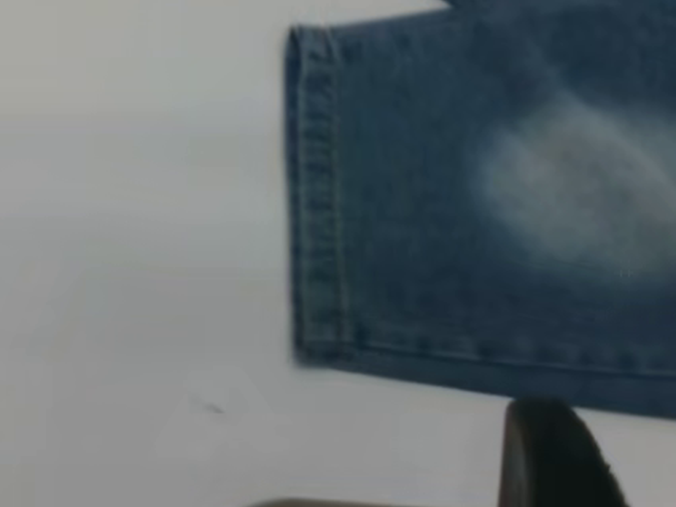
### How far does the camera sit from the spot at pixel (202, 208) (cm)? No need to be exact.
46

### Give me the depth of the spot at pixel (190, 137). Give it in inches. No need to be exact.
19

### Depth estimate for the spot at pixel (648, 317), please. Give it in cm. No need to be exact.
47

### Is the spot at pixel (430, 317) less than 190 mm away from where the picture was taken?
no

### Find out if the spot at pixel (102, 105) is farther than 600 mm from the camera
no

